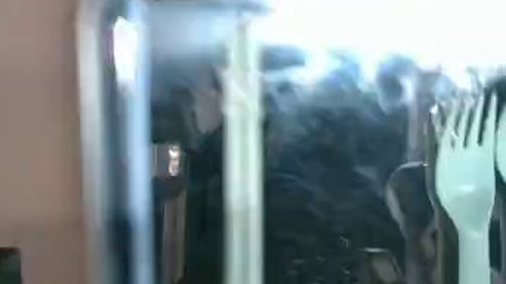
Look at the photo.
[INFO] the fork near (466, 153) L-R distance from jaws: 10.7 cm to the right
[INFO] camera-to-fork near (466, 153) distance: 23.7 cm
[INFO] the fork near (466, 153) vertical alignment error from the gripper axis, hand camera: 0.7 cm up
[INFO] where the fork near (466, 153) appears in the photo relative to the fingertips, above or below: above
